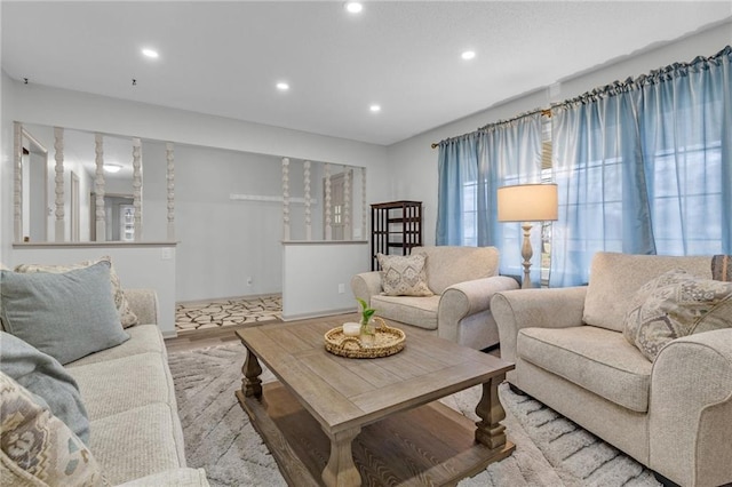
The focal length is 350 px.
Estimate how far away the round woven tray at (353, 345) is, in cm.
173.1
